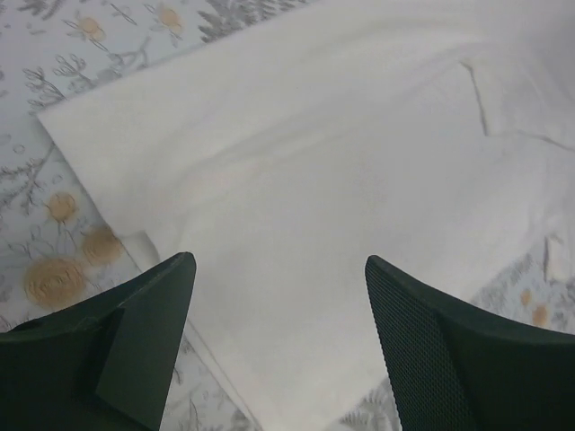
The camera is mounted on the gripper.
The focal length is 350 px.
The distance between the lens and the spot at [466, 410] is 69 mm.
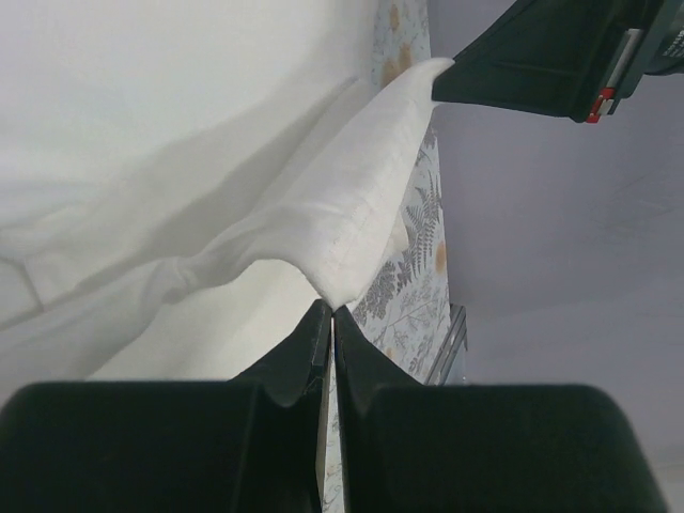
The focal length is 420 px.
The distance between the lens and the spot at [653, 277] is 473 mm.
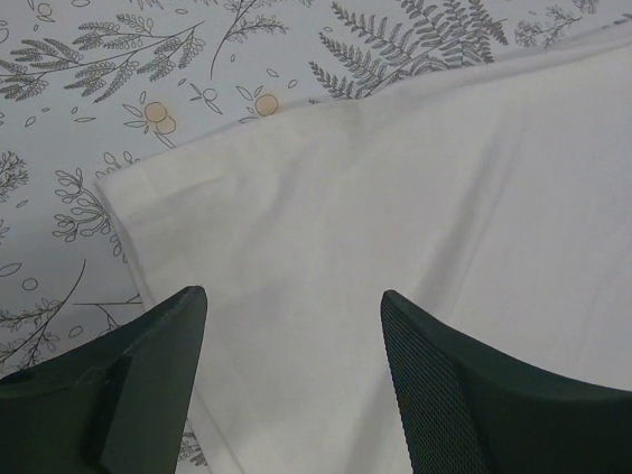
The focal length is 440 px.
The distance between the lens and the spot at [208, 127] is 226 mm.
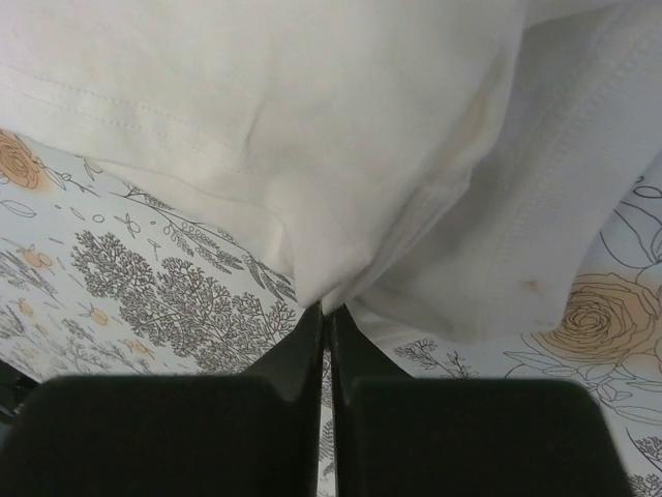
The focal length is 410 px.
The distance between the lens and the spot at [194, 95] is 110 mm.
